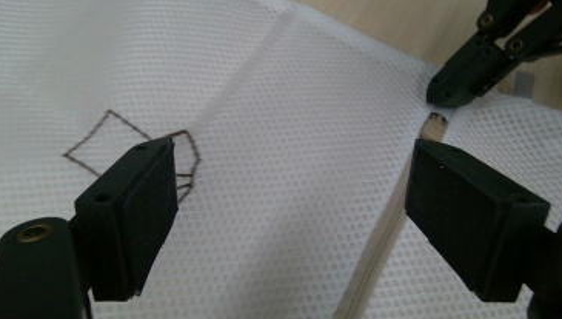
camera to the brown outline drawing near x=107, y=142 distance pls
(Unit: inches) 6.7 inches.
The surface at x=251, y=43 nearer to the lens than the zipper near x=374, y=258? No.
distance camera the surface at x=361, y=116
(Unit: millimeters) 191 millimeters.
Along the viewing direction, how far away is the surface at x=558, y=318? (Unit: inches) 2.5 inches.
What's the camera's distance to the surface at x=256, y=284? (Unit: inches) 5.8 inches.
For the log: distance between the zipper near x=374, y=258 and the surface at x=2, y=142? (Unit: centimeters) 19.7 centimeters.
